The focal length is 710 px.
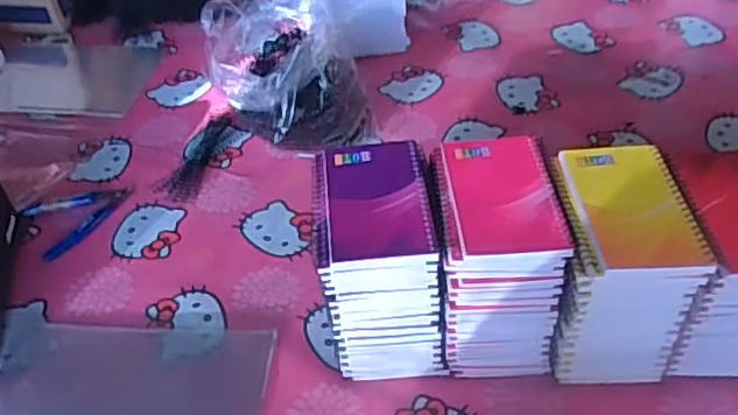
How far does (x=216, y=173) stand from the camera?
849 millimetres

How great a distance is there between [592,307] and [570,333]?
0.041 metres

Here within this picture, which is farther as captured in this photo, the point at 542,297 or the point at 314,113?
the point at 314,113

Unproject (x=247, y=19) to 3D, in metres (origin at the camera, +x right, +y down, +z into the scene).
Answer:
(-0.139, -0.216, 0.805)

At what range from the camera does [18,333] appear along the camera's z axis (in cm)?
69.4

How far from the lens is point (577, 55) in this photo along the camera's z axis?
101.9 centimetres

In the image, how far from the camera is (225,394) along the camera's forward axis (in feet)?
2.088

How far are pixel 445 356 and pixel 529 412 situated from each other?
3.43 inches

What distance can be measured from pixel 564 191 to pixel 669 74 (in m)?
0.508

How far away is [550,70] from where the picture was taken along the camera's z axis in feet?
3.243

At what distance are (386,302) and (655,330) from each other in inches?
8.54

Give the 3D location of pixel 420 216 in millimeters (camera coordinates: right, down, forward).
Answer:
(40, 7, 548)

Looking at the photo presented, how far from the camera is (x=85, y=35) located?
1.123 m

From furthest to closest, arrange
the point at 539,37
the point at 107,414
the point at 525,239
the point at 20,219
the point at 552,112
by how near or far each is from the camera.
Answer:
the point at 539,37
the point at 552,112
the point at 20,219
the point at 107,414
the point at 525,239

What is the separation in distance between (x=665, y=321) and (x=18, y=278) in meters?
0.628

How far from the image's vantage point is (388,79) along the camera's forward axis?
98.6 centimetres

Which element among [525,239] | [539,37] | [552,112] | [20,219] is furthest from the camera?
[539,37]

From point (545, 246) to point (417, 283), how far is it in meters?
0.100

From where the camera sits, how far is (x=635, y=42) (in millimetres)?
1038

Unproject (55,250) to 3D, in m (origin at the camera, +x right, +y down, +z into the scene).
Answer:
(-0.341, 0.046, 0.765)

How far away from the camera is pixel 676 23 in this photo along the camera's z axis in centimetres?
107.2

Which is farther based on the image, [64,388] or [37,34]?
[37,34]

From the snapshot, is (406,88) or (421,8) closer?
(406,88)
